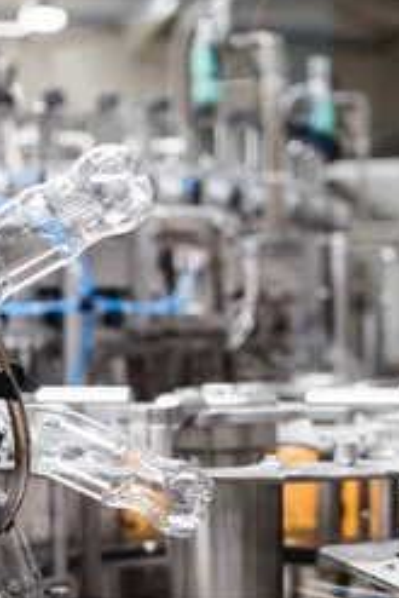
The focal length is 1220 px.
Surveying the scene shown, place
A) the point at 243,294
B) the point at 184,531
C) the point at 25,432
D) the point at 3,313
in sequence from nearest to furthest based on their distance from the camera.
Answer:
1. the point at 25,432
2. the point at 184,531
3. the point at 3,313
4. the point at 243,294

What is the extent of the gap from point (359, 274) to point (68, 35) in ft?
5.64

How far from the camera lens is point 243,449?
1.33 meters

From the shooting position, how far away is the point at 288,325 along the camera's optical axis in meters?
3.81

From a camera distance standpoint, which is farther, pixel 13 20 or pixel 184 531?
pixel 13 20

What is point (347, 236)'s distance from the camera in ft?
15.7

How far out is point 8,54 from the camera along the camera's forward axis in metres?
5.39

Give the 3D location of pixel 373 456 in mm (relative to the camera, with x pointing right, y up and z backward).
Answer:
(200, -180, -1392)

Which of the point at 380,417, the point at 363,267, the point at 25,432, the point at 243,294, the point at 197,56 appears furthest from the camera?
the point at 363,267

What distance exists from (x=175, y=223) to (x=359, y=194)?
2.25 metres

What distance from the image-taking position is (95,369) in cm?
276

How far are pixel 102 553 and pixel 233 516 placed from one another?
248mm

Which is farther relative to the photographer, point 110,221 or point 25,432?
point 110,221

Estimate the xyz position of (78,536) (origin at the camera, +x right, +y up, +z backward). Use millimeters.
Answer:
(-154, -301, -1531)

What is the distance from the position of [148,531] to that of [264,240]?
2.06 meters

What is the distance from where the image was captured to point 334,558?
1.16 meters

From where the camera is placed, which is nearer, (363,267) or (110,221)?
(110,221)

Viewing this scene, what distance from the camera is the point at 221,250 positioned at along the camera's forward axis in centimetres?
309

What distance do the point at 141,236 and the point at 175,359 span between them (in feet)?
1.07

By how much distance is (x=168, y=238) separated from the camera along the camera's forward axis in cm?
293

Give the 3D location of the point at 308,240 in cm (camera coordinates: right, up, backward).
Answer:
(35, 18, -393)

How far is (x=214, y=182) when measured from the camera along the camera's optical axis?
137 inches

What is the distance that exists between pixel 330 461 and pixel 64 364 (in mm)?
1294
